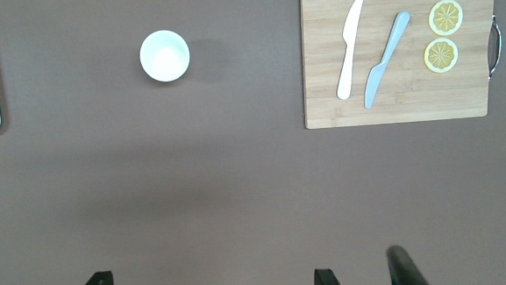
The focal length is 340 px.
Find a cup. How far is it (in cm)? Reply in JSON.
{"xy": [165, 51], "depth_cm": 54.0}
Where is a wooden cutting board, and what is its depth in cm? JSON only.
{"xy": [412, 93], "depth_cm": 60.3}
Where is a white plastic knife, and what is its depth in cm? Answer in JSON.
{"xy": [352, 22], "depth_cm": 57.7}
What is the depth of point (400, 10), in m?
0.578
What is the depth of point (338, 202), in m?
0.645
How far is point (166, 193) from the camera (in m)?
0.640
